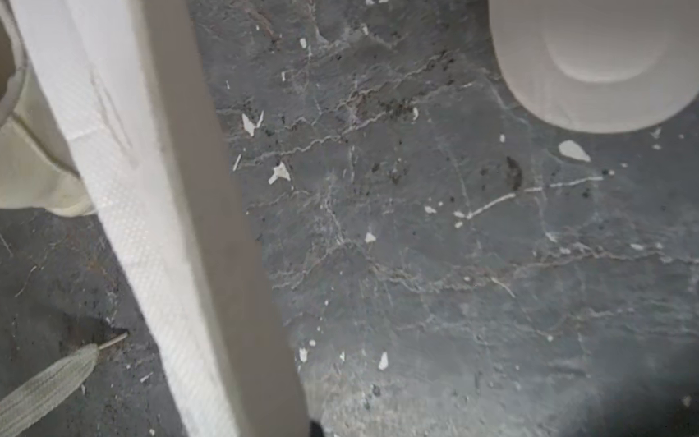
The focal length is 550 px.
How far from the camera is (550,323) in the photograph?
0.197 m

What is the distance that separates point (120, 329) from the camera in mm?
296

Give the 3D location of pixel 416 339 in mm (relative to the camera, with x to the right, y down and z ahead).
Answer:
(23, 41, 220)

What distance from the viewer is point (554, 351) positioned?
19.9cm

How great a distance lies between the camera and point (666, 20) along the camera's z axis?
156mm

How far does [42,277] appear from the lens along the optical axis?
1.050ft

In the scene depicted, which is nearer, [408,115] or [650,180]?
[650,180]

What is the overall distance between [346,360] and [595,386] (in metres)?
0.090

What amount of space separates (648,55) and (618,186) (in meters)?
0.039

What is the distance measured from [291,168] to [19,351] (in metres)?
0.237

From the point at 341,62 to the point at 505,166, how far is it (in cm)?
7.0

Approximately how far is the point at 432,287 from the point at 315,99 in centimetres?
8.0

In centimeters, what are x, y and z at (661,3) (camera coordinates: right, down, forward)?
(8.5, -5.6, 15.6)

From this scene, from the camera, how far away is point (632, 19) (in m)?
0.159

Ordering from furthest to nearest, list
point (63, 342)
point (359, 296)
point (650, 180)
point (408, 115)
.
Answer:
point (63, 342), point (359, 296), point (408, 115), point (650, 180)

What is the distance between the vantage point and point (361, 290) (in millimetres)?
226

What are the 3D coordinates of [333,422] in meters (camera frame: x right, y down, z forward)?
(-0.009, 0.077, 0.245)

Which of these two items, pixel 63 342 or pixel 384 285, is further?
pixel 63 342

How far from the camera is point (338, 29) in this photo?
8.15 inches

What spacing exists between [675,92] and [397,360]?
0.421 ft

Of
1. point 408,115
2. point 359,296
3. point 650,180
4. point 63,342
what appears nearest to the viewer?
point 650,180

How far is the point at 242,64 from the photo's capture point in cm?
22.9

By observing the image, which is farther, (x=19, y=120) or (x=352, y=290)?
(x=352, y=290)
